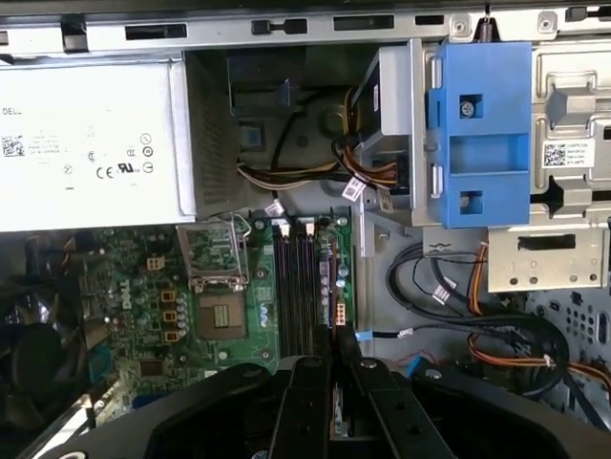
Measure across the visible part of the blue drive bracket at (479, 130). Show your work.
Real size ≈ 8.2 cm
Opposite edges: (479, 43), (479, 227)
Size in the image = 227 - 43 = 184 px
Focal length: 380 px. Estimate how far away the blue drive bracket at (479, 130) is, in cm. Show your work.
Distance = focal length · real size / size in the image = 380 · 8.2 / 184 = 16.9 cm
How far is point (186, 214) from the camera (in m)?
0.185
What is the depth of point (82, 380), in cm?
28.4
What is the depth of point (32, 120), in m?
0.179
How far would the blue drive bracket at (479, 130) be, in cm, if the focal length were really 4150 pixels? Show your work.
Distance = focal length · real size / size in the image = 4150 · 8.2 / 184 = 184.9 cm
